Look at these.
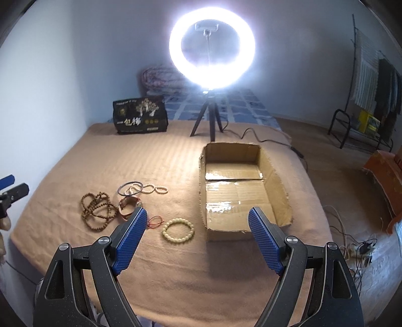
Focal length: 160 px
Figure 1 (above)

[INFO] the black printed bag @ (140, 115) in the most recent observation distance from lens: 57cm.
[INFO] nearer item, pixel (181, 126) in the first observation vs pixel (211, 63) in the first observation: Pixel (211, 63) in the first observation.
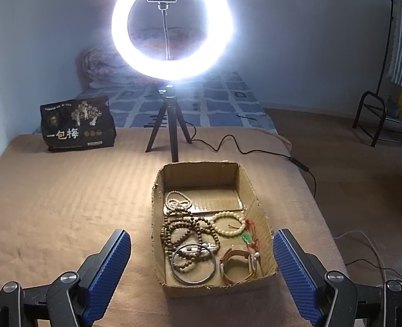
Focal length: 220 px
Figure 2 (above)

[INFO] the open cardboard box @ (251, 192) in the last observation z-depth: 40cm.
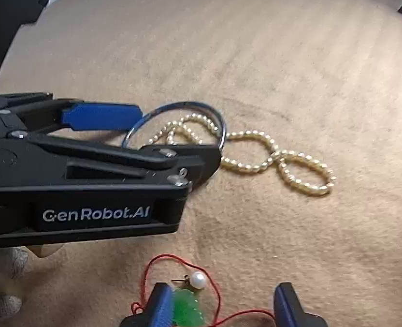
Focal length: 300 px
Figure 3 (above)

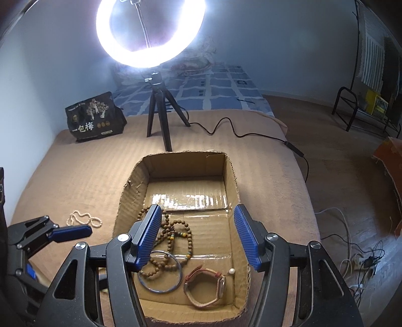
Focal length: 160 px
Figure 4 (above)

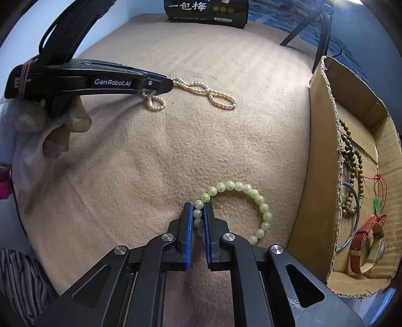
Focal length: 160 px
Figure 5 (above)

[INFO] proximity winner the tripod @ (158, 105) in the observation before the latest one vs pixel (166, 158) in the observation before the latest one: Pixel (166, 158) in the observation before the latest one.
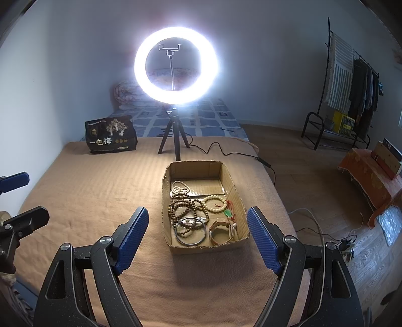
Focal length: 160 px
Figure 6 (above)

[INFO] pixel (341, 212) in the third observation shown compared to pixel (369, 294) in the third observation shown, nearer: Pixel (369, 294) in the third observation shown.
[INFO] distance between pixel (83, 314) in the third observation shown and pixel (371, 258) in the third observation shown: 15cm.
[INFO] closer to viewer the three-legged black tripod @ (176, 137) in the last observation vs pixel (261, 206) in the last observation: Pixel (261, 206) in the last observation.
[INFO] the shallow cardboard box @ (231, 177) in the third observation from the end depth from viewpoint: 24cm.
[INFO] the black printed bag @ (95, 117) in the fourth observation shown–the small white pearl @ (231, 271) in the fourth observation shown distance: 57cm.
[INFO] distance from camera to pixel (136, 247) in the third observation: 15cm.
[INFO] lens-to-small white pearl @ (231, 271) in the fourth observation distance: 18cm.
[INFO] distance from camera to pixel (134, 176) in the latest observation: 49cm.
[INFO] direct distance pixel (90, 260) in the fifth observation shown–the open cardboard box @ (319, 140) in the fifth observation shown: 24cm.
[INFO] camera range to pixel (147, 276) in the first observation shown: 22cm.
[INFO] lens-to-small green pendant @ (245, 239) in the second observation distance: 37cm.
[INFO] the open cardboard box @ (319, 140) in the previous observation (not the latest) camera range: 10cm.
